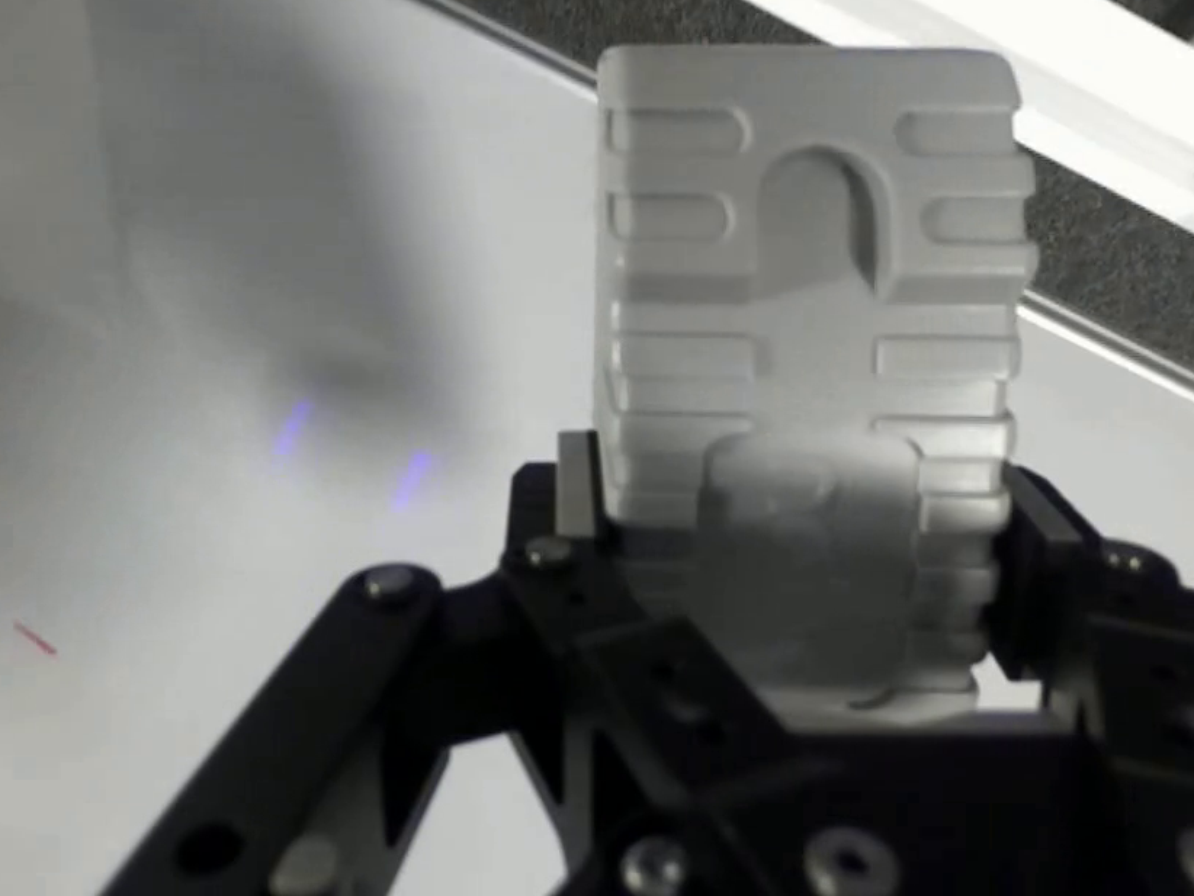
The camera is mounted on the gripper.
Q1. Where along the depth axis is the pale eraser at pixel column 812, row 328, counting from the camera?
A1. From where the picture was taken, the pale eraser at pixel column 812, row 328 is about 13.4 cm away.

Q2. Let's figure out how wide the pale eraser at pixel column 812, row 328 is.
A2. Measured across, the pale eraser at pixel column 812, row 328 comes to 5.6 cm.

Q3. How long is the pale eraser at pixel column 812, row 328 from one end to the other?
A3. The estimate for the length of the pale eraser at pixel column 812, row 328 is 9.4 cm.

